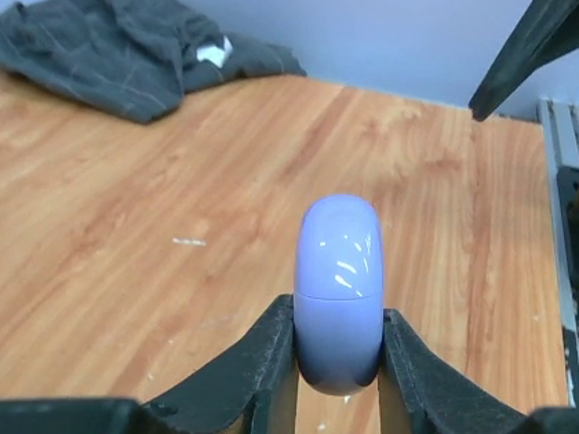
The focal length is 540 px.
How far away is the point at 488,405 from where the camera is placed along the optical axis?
7.5cm

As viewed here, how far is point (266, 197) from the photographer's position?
0.497m

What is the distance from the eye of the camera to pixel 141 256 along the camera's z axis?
1.387ft

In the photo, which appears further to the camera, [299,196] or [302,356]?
[299,196]

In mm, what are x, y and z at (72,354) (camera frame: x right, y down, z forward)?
(-134, 86, 343)

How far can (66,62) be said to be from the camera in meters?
0.630

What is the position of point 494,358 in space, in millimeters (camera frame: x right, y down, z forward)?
(139, 97, 350)

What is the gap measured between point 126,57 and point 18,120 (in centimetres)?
14.4

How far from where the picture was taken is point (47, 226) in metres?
0.448

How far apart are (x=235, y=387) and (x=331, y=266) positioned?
0.125 feet

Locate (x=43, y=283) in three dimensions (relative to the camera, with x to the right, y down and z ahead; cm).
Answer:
(-17.3, 4.7, 39.4)

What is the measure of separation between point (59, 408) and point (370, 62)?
2.636ft

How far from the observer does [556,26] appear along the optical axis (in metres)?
0.109

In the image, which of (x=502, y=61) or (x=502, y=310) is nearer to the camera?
(x=502, y=61)

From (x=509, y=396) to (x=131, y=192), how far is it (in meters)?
0.353

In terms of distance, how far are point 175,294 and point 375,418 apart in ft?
0.547

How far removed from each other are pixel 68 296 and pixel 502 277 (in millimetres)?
326

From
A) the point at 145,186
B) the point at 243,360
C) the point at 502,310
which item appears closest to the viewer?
the point at 243,360

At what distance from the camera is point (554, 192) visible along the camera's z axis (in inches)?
21.03

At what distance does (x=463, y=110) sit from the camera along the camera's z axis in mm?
688

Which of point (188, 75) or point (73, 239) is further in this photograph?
point (188, 75)

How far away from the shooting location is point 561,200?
1.674 feet

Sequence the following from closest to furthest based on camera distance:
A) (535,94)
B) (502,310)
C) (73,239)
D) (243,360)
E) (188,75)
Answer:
(243,360)
(502,310)
(73,239)
(188,75)
(535,94)
